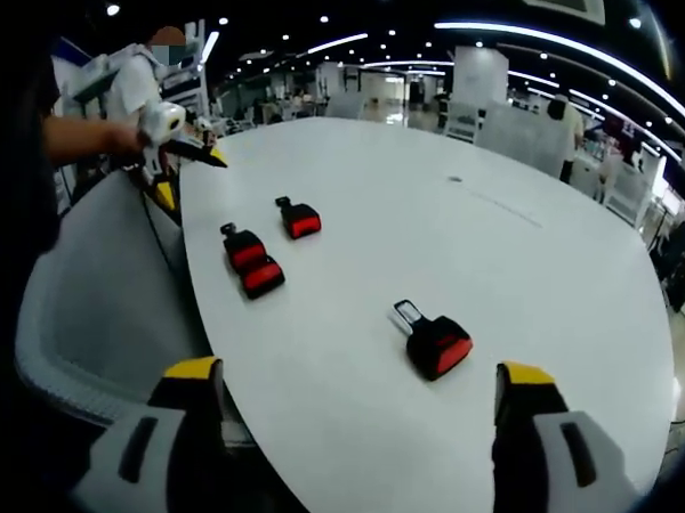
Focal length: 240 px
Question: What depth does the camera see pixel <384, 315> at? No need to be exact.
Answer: 10 in

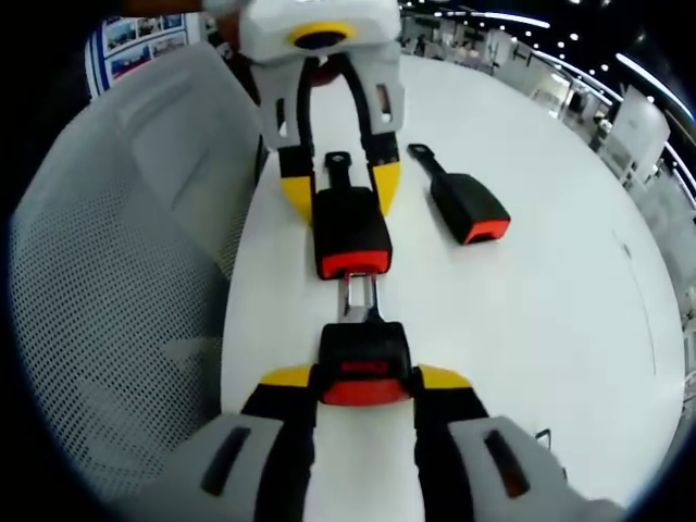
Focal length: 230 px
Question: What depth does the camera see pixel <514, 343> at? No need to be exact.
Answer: 5 in

